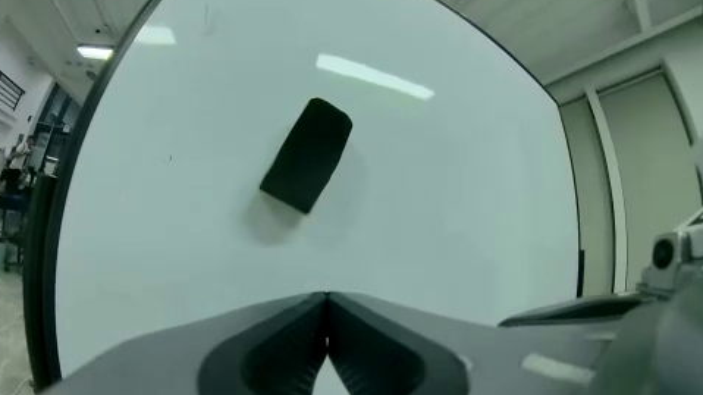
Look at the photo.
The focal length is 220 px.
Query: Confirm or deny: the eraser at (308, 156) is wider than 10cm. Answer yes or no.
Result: No
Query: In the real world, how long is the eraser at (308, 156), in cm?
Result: 10.1cm
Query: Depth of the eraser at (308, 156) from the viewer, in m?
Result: 0.193m
